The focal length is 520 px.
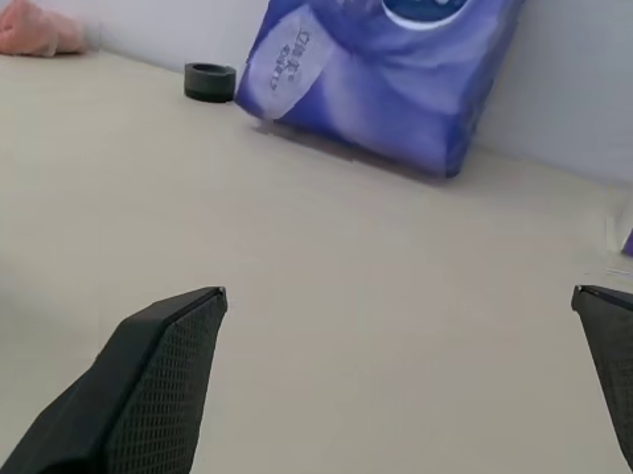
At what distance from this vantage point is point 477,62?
0.480 m

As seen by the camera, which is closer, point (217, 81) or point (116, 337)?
point (116, 337)

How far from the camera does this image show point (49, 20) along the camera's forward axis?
2.490 feet

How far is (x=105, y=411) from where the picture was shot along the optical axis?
2.48 inches

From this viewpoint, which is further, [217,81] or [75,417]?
[217,81]

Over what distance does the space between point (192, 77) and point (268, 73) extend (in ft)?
0.481

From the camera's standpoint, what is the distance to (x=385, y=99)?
1.659 feet

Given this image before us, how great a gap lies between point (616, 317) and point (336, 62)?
479 mm

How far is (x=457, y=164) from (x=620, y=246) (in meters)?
0.161

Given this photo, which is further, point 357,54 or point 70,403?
point 357,54

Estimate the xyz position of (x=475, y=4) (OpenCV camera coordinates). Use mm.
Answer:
(149, -218, 487)

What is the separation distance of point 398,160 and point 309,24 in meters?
0.170

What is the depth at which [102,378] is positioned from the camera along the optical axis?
2.69 inches

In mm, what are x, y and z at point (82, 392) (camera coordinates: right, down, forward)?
(-29, 20, 67)

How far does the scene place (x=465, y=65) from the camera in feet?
1.582

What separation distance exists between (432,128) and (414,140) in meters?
0.020

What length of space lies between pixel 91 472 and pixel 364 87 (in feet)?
1.614

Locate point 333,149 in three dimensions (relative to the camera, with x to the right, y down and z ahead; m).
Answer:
(0.020, -0.093, 0.567)

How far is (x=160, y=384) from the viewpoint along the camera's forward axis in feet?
0.236

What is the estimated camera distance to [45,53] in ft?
2.480

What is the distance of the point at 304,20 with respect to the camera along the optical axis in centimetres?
54.4
